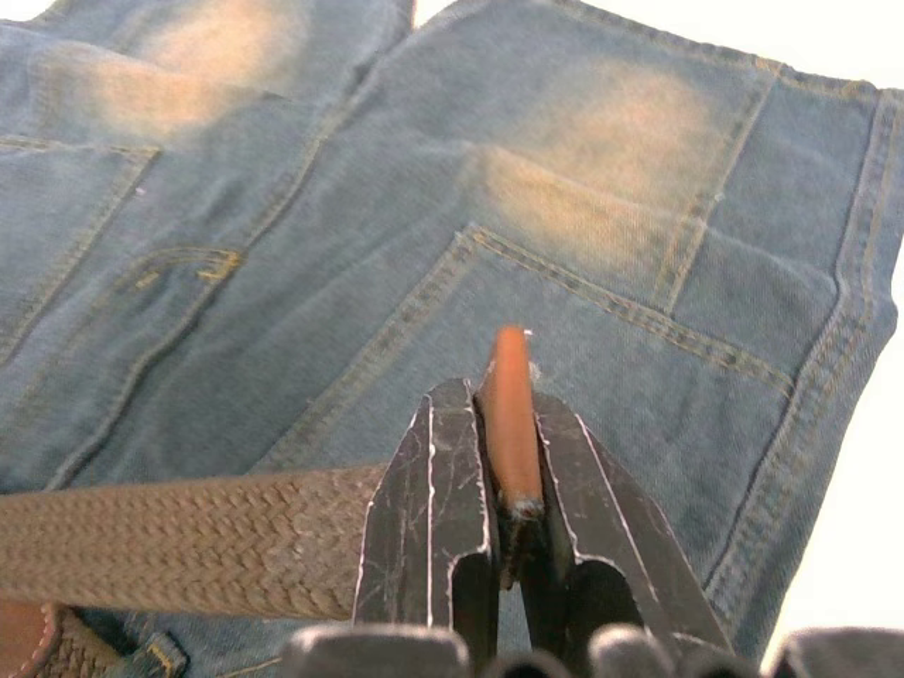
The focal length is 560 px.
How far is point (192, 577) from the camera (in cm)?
12.3
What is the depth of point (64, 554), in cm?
14.0
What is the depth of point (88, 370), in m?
0.22
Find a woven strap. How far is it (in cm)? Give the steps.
Pixel: (256, 544)
Opposite edges: (192, 482), (192, 612)
Span in pixels = 612 - 482 = 130 px
True span: about 2.9 cm
Distance = focal length * true span / span in pixels = 560 * 2.9 / 130 = 12.5 cm
